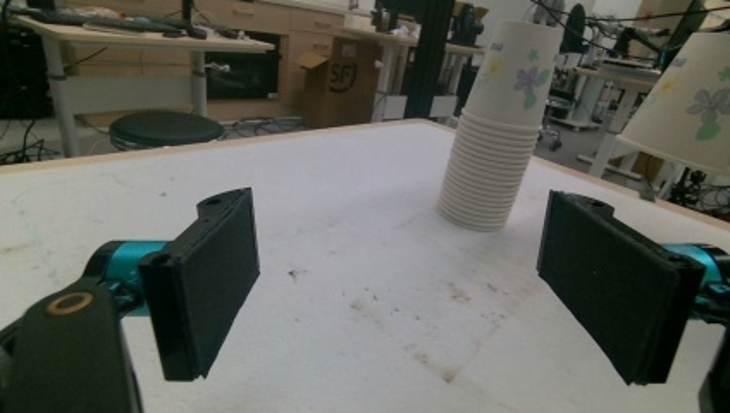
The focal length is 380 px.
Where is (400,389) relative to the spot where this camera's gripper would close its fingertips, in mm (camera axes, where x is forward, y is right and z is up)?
(74, 8, -85)

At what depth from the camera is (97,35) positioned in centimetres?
120.6

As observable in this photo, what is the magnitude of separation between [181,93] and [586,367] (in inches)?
85.77

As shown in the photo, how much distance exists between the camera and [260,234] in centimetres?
29.5

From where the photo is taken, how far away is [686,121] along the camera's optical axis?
25.4cm

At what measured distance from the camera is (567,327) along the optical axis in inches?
9.82

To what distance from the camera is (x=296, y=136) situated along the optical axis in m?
0.53

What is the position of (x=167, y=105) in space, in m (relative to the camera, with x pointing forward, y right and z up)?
(1.952, -1.037, 0.528)

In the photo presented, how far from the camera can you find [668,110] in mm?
262

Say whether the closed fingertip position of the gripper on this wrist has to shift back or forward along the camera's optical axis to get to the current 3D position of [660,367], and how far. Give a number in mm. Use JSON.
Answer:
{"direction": "back", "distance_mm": 50}

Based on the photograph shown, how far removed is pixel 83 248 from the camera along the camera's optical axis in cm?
24.7

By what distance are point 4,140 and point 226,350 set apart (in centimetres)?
235.0

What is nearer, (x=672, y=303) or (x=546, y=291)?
(x=672, y=303)

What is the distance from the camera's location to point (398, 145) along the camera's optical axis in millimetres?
572

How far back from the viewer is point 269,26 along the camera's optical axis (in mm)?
2647

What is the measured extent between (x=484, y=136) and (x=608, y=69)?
2.08 m

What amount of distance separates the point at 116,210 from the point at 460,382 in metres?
0.28

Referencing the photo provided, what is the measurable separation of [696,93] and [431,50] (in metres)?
1.35

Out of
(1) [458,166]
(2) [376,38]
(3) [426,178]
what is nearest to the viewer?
(1) [458,166]

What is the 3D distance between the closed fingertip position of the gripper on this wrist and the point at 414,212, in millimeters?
262

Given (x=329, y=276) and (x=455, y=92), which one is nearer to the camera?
(x=329, y=276)

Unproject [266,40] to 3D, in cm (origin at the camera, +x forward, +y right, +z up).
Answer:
(267.9, -71.5, 119.5)

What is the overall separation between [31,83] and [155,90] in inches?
27.67

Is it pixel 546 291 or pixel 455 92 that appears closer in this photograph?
pixel 546 291

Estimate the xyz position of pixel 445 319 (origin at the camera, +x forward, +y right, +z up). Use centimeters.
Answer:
(23.9, 5.1, -7.2)

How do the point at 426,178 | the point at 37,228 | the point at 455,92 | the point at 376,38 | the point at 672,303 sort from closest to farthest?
the point at 672,303 → the point at 37,228 → the point at 426,178 → the point at 376,38 → the point at 455,92

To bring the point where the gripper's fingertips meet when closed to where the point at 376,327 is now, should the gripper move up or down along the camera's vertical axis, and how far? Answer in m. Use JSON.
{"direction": "down", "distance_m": 0.065}
